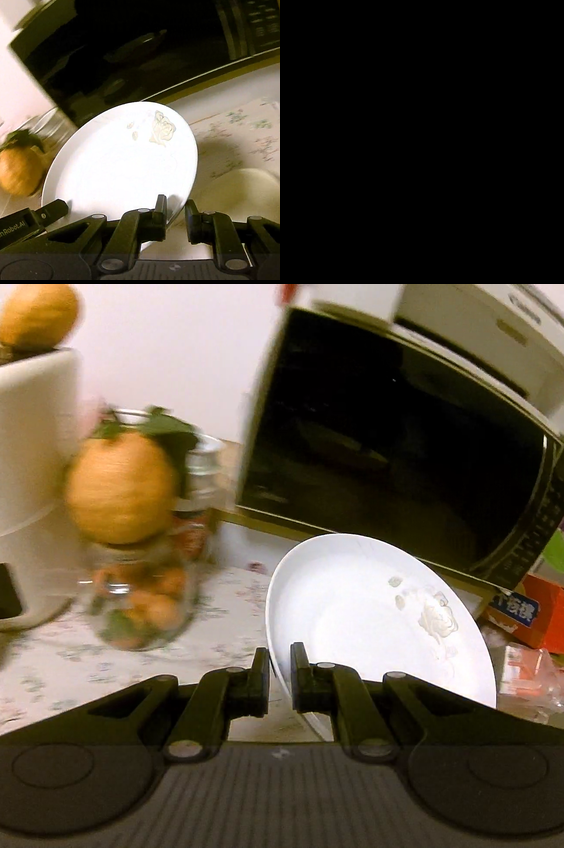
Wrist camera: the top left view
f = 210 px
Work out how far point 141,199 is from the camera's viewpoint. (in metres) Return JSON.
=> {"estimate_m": 0.170}
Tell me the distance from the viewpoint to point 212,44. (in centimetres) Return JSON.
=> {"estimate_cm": 29.8}
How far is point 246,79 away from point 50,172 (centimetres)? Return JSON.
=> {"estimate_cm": 39.2}
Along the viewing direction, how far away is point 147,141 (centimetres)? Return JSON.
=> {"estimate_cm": 20.2}
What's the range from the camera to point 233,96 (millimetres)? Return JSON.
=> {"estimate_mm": 413}
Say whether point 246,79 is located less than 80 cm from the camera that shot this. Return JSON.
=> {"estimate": true}
